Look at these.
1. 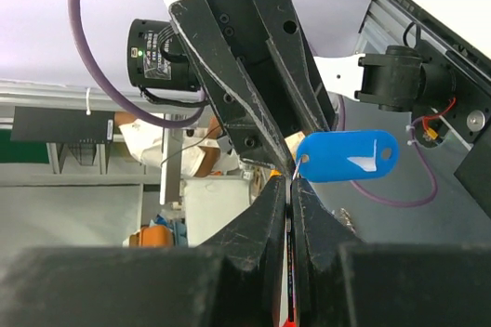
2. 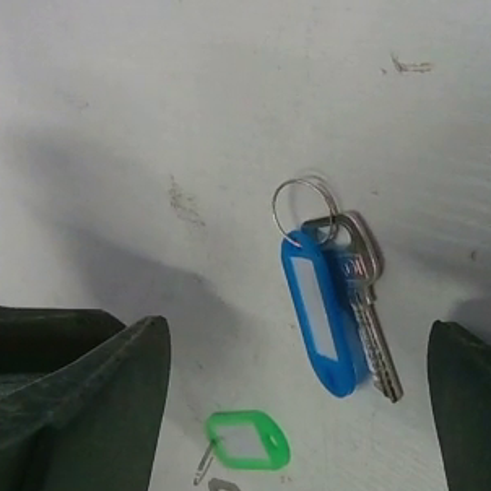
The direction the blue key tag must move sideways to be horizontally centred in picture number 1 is left.
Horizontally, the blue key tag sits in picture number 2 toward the right.
